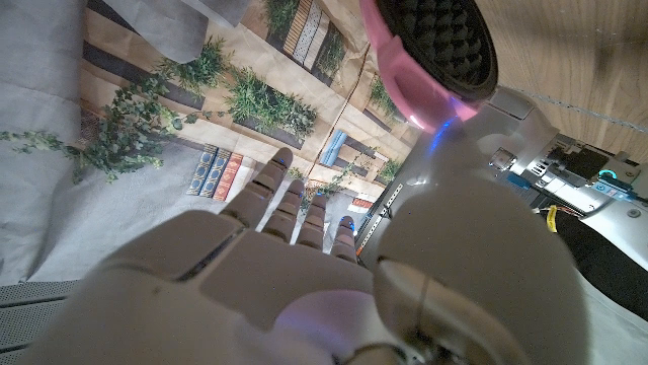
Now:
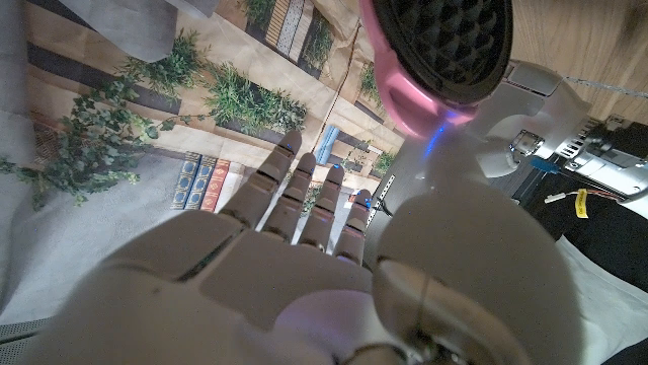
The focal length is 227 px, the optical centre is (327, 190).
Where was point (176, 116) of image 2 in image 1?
[199, 111]
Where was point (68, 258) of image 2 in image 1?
[96, 228]
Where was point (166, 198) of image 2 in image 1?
[184, 183]
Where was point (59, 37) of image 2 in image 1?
[109, 38]
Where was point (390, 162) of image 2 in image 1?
[396, 170]
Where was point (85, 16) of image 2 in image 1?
[131, 22]
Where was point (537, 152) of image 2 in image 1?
[511, 168]
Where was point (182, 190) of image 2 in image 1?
[199, 178]
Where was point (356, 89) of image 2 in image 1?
[366, 98]
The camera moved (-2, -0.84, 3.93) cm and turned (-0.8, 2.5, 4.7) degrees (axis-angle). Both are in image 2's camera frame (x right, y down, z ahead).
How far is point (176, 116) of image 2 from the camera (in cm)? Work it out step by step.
Match in image 1: (199, 111)
Lens distortion: small
Corrected for the turn = (199, 111) rotated by (0.8, -2.5, -4.7) degrees = (179, 117)
Shift in x = 179 - 176 = 3 px, too small to triangulate
Depth ~ 44.5 cm
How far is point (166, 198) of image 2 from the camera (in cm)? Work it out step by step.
Match in image 1: (184, 183)
Lens distortion: small
Corrected for the turn = (184, 183) rotated by (0.8, -2.5, -4.7) degrees = (170, 192)
Shift in y = 192 - 198 = -6 px, too small to triangulate
Depth ~ 51.7 cm
